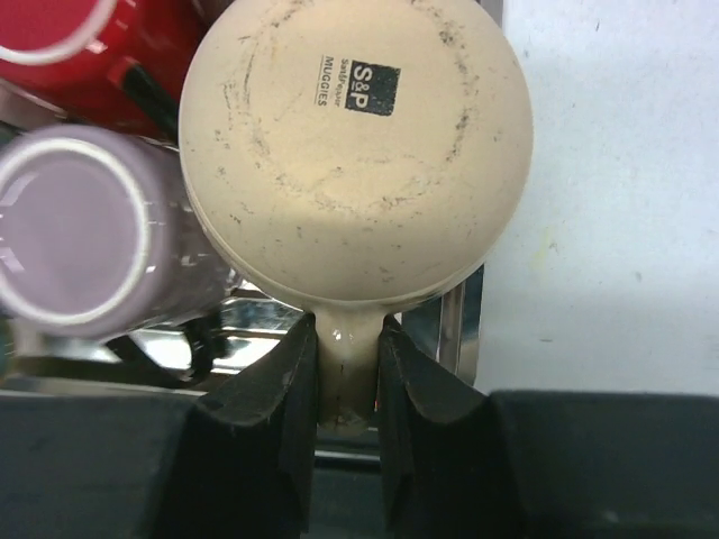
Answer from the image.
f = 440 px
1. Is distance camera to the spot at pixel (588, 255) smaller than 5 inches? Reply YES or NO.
NO.
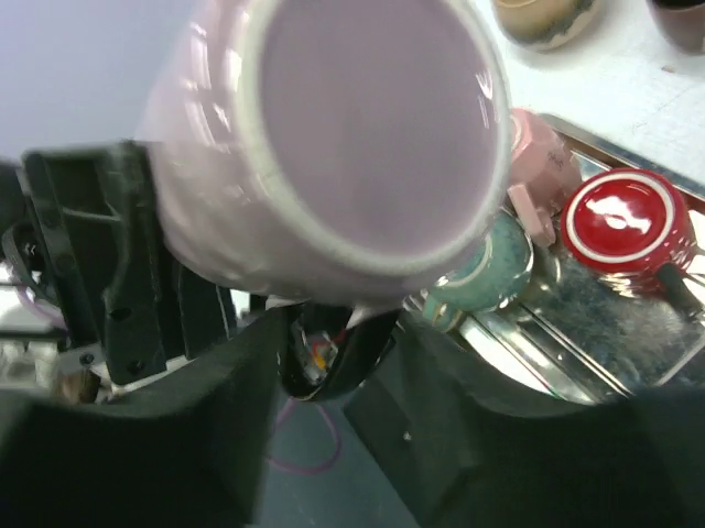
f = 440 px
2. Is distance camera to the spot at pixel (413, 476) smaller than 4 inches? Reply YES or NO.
YES.
